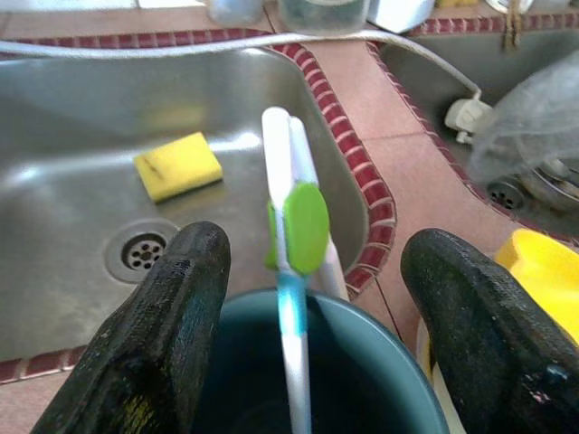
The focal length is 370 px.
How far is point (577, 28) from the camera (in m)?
0.503
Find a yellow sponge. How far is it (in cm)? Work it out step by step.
Location: (184, 165)
Endpoints: (142, 181), (213, 154)
Apparent size = sqrt((213 - 142)^2 + (181 - 154)^2) = 76 px
Physical size: about 9.2 cm
Depth = focal length * physical size / apparent size = 370 * 9.2 / 76 = 44.8 cm
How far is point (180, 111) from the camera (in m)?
0.450
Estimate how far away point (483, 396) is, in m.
0.067
